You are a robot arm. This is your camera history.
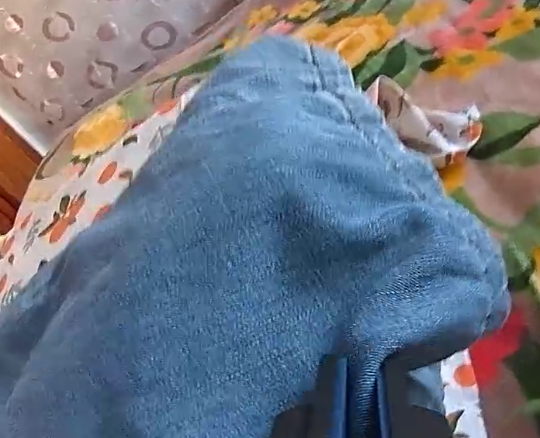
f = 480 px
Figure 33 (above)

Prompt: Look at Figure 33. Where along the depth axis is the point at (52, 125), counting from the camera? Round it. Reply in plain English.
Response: Along the camera's viewing axis, the point at (52, 125) is 7 ft out.

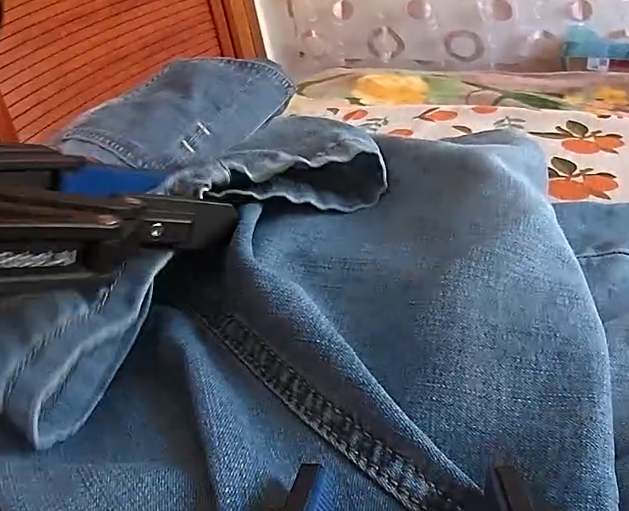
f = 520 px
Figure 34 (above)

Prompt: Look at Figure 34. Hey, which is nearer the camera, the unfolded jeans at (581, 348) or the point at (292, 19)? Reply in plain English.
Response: Of the two, the unfolded jeans at (581, 348) and the point at (292, 19), the one nearest the camera is the unfolded jeans at (581, 348).

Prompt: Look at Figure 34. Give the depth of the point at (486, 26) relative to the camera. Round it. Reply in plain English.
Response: Along the camera's viewing axis, the point at (486, 26) is 6 ft out.

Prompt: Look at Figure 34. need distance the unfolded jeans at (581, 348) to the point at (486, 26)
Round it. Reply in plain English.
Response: A string stretched from the unfolded jeans at (581, 348) to the point at (486, 26) would measure 7 ft.

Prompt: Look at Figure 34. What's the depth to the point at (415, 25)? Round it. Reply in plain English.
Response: Relative to the camera, the point at (415, 25) sits at a depth of 6 ft.

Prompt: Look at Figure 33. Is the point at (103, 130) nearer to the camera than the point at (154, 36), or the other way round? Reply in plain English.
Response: Between the point at (154, 36) and the point at (103, 130), the lens is nearest to the point at (103, 130).

